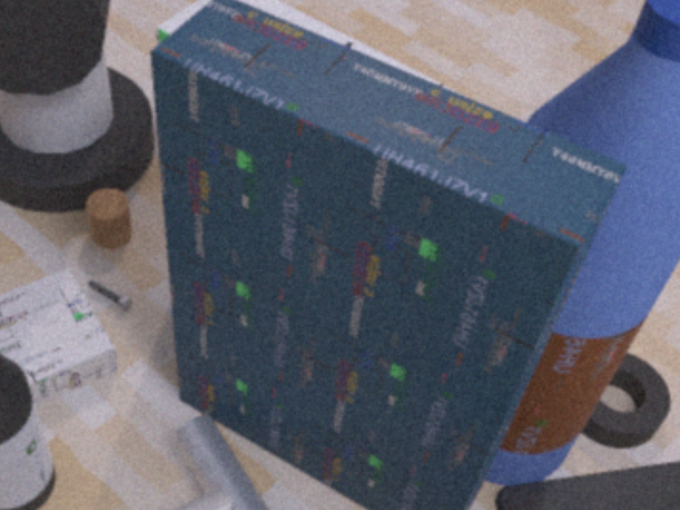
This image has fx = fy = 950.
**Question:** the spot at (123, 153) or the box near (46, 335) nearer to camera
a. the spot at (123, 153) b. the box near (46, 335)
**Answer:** b

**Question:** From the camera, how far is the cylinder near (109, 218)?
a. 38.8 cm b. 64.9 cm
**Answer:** b

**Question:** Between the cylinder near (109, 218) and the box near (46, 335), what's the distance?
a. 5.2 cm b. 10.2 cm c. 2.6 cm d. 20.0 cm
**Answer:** b

